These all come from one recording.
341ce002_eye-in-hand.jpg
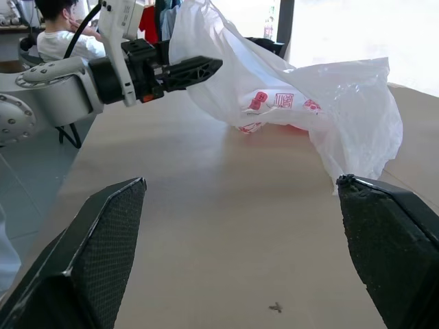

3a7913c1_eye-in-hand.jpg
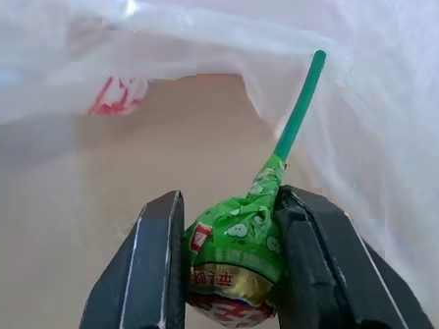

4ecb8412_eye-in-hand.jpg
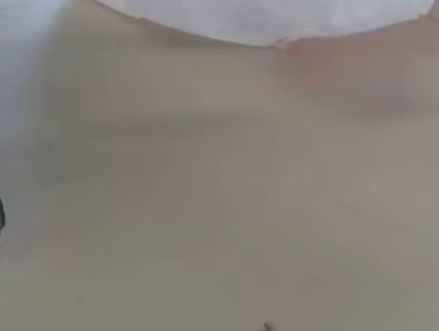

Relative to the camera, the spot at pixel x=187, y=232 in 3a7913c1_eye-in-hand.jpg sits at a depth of 85 millimeters.
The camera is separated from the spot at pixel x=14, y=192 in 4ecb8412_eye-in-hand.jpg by 244 millimeters.
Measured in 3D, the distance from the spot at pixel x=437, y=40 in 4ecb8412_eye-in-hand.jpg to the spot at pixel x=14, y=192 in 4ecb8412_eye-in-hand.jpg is 253 millimeters.
